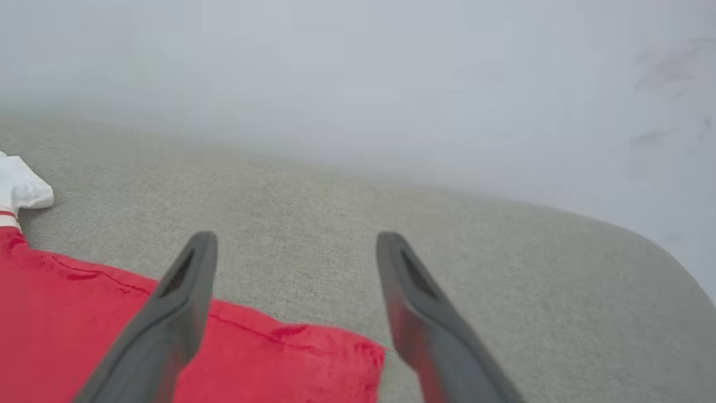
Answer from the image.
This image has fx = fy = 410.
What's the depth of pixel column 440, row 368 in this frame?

74 millimetres

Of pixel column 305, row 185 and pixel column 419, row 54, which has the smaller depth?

pixel column 305, row 185

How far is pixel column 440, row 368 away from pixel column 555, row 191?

608 millimetres

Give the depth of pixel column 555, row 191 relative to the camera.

621 millimetres

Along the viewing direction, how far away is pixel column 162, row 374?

66 millimetres

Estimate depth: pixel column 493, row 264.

350 millimetres

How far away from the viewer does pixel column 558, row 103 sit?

548 millimetres

